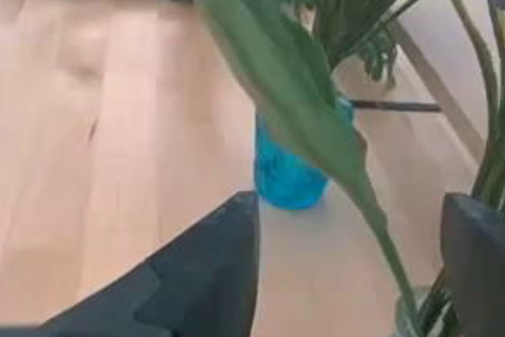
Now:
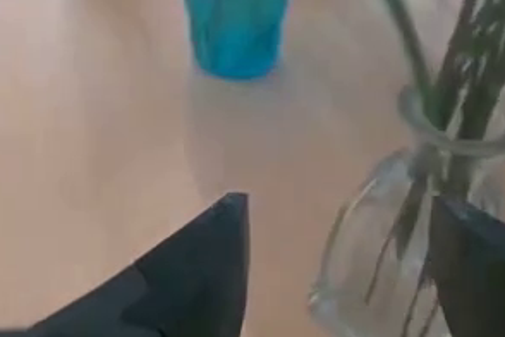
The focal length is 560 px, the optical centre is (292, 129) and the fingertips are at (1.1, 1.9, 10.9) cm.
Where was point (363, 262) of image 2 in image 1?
out of view
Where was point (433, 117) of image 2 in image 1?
[417, 328]
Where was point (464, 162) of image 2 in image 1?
out of view
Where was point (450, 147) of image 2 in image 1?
out of view
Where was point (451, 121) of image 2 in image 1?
[431, 331]
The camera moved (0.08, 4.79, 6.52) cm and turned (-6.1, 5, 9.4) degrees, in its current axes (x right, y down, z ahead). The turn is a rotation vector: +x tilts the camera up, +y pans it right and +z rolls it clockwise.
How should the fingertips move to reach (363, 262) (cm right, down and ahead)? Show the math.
Match in image 1: out of view, so can't triangulate
Depth ≈ 25.2 cm
Right of the camera = (x - centre x) · depth / focal length = (363 - 292) · 25.2 / 560 = 3.2 cm
Down from the camera = (y - centre y) · depth / focal length = (262 - 129) · 25.2 / 560 = 6.0 cm
From the fingertips = (right, down, depth) - fingertips = (3.2, 6.0, 25.2) - (1.1, 1.9, 10.9) = (2.1, 4.1, 14.3) cm
Is that point where the fingertips would close? no
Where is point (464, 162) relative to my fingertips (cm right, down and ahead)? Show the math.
Match in image 1: out of view, so can't triangulate
Depth ≈ 17.5 cm
Right of the camera = (x - centre x) · depth / focal length = (464 - 292) · 17.5 / 560 = 5.4 cm
Down from the camera = (y - centre y) · depth / focal length = (162 - 129) · 17.5 / 560 = 1.0 cm
From the fingertips = (right, down, depth) - fingertips = (5.4, 1.0, 17.5) - (1.1, 1.9, 10.9) = (4.3, -0.9, 6.6) cm
Is that point where the fingertips would close? no
